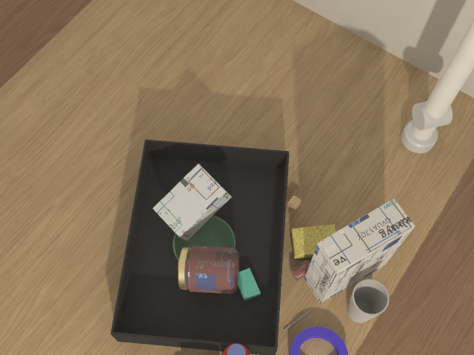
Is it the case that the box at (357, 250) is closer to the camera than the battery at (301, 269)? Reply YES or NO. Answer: YES
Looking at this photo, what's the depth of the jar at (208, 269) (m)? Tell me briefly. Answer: The estimated depth of the jar at (208, 269) from the camera is 1.08 metres.
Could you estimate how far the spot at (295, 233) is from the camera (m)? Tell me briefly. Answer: The spot at (295, 233) is at a depth of 1.21 metres.
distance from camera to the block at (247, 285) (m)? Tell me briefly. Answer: Looking through the camera, the block at (247, 285) is about 1.18 metres away.
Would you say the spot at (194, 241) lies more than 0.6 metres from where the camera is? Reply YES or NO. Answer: YES
